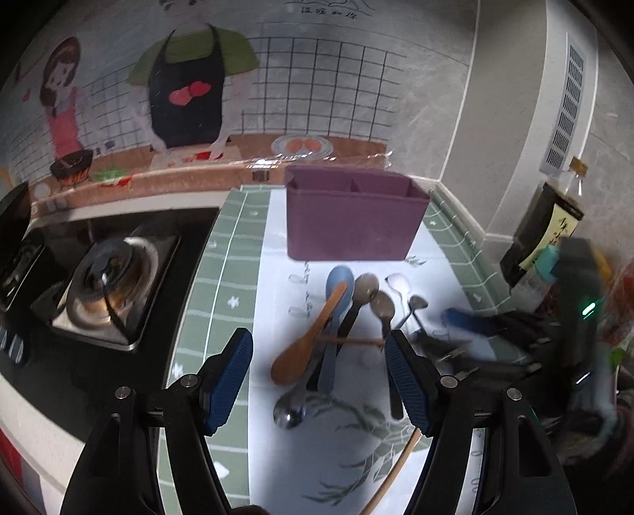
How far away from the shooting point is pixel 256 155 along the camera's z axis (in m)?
0.429

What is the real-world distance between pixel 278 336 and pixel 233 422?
10.4cm

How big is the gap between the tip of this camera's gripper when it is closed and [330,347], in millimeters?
127

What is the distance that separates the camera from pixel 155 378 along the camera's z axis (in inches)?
7.43

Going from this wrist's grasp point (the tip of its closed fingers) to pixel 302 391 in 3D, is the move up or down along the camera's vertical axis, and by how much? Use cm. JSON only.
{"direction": "down", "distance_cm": 8.2}

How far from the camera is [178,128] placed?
361mm

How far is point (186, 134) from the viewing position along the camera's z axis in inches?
14.67

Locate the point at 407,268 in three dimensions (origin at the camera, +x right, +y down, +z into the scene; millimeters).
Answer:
(133, 1, 346)

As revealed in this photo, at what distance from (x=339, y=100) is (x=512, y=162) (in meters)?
0.316

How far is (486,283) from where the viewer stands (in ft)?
1.075

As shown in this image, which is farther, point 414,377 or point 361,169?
point 361,169

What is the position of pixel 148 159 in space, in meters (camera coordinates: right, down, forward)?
(-0.362, -0.233, 0.389)

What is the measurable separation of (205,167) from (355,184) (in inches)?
12.10

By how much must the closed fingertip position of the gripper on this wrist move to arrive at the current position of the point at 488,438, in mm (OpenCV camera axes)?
(59, 24, -78)

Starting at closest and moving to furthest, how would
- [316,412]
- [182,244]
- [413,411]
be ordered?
[413,411] → [316,412] → [182,244]

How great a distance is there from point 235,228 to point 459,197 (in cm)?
43.1

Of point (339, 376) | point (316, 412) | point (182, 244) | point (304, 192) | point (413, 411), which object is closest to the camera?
point (413, 411)

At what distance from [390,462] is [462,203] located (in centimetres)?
45.5

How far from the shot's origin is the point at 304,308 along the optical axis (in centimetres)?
28.2

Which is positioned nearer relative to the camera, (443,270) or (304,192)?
(304,192)

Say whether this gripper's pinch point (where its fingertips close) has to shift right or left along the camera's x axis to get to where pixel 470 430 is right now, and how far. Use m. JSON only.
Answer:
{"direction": "right", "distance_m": 0.043}

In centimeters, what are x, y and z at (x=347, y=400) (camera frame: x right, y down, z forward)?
(2.8, 12.7, 20.7)

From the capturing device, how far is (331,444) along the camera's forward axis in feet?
0.576

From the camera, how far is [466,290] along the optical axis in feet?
1.071

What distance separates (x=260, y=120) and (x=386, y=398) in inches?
18.42

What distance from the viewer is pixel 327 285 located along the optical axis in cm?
29.6

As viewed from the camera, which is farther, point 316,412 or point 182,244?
point 182,244
